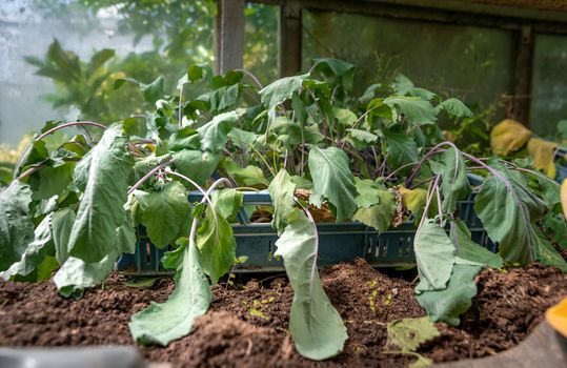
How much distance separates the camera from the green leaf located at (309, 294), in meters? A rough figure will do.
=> 0.90
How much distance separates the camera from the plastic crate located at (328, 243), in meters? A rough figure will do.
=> 1.04
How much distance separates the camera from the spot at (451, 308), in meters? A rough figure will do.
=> 0.88
